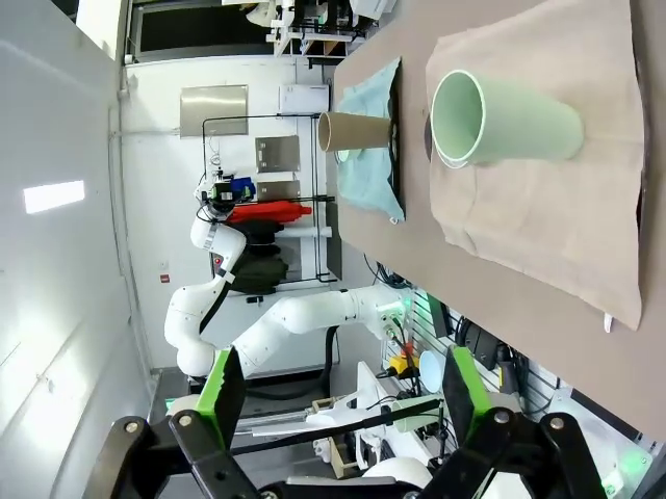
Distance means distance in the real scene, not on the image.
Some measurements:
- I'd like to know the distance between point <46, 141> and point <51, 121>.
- 0.20 meters
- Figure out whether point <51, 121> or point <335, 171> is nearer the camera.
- point <51, 121>
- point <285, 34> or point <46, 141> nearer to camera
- point <46, 141>
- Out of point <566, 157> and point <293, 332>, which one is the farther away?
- point <293, 332>
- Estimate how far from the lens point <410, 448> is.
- 1.05 meters
